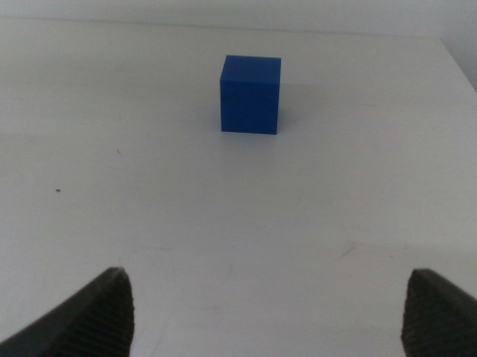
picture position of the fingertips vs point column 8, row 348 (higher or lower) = Higher.
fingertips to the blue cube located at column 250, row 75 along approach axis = 29.5 cm.
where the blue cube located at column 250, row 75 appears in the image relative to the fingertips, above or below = Above.
